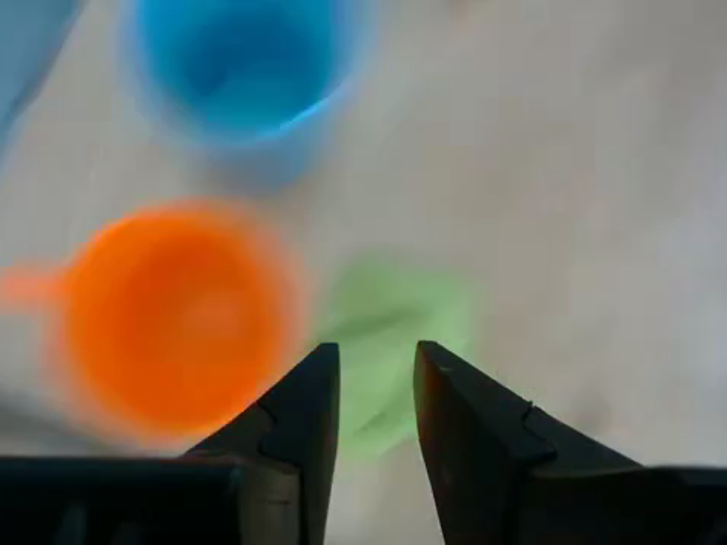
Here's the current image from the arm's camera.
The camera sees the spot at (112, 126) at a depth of 40.2 cm.
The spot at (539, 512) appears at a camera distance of 5.5 cm.
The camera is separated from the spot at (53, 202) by 39.0 cm.
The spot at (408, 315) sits 39.4 cm from the camera.
